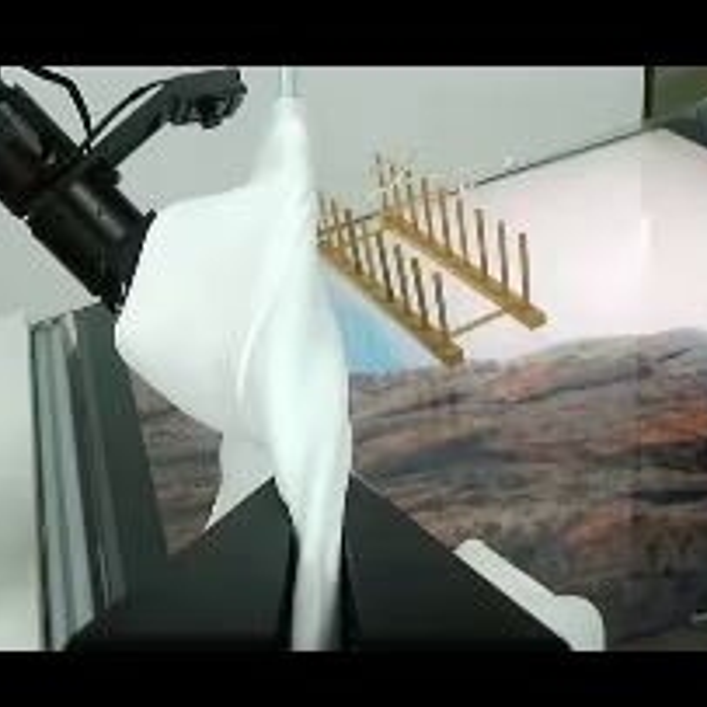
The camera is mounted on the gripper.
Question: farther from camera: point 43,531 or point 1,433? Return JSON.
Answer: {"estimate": "point 1,433"}

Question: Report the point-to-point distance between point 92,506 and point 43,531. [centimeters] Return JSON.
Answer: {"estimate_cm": 5.2}

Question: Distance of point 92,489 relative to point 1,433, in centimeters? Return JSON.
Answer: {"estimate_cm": 19.3}

